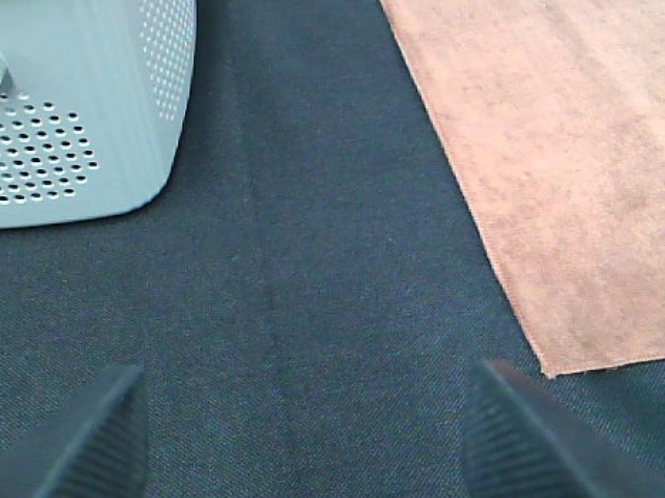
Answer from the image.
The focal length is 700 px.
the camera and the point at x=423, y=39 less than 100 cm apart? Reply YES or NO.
YES

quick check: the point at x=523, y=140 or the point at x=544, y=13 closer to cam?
The point at x=523, y=140

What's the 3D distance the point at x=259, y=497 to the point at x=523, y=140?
30.6 cm

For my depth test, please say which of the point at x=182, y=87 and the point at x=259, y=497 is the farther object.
The point at x=182, y=87

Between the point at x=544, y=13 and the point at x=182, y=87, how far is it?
31.5 cm

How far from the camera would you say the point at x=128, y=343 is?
40.2 cm

